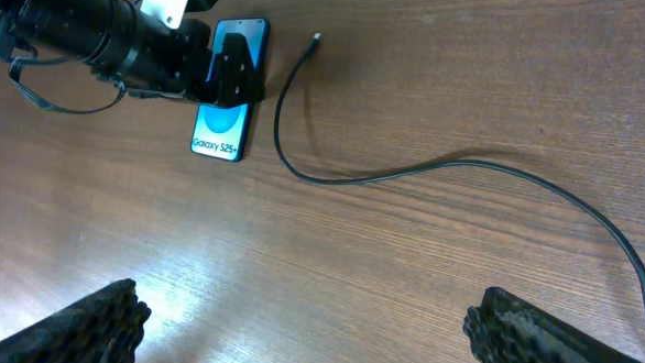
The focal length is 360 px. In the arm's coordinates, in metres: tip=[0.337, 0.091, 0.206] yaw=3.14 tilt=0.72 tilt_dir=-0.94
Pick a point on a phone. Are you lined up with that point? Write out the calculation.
Phone: at (222, 123)
Going straight down, the gripper lands at: (438, 248)
Offset right in the image ≈ -0.220 m
Offset up in the image ≈ 0.128 m
Image right, in the arm's axes = (cos(yaw), sin(yaw)) = (cos(3.14), sin(3.14)) = (-1.000, 0.002)
Image up, in the arm's axes = (-sin(yaw), cos(yaw)) = (-0.002, -1.000)
Move = offset right * image right + offset up * image up = -0.220 * (-1.000, 0.002) + 0.128 * (-0.002, -1.000) = (0.220, -0.128) m
New position = tip + move = (0.337, 0.091) + (0.220, -0.128) = (0.557, -0.037) m
Distance to move = sqrt(0.220^2 + (-0.128)^2) = 0.255 m
Lined up (within 0.02 m)? 0.255 >= 0.02, so no
